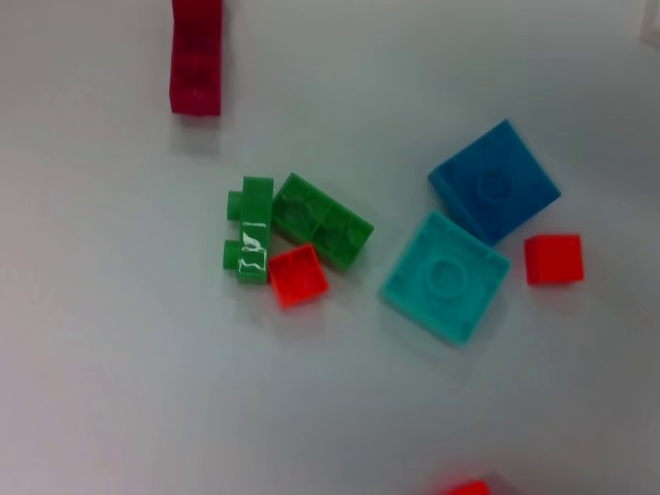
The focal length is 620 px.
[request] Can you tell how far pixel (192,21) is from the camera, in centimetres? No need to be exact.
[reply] 20
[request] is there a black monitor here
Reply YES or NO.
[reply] NO
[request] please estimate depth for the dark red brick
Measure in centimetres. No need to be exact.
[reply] 20
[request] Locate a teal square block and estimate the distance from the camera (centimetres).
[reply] (446,276), 20 centimeters
